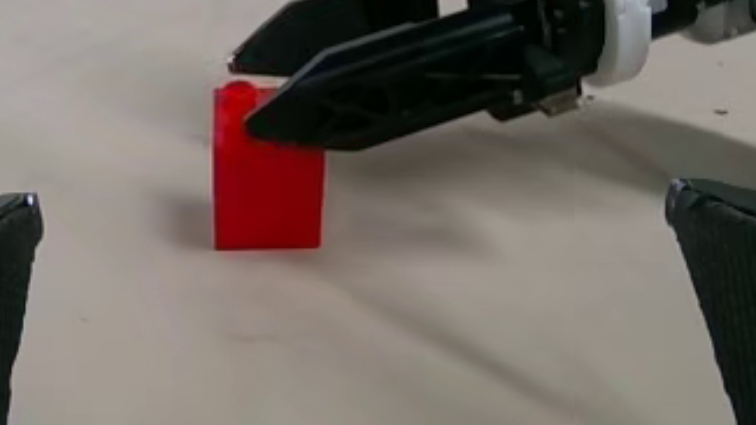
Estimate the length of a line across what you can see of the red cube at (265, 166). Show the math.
Real span ~ 3.2 cm
Endpoints: (212, 166), (326, 166)
Span in pixels = 326 - 212 = 114 px
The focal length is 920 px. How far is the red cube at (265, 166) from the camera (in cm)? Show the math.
Distance = focal length * real span / span in pixels = 920 * 3.2 / 114 = 25.8 cm
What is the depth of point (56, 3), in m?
0.494
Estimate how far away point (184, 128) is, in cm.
34.2
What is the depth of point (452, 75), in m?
0.245
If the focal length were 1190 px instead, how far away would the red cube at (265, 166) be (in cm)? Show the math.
Distance = focal length * real span / span in pixels = 1190 * 3.2 / 114 = 33.4 cm
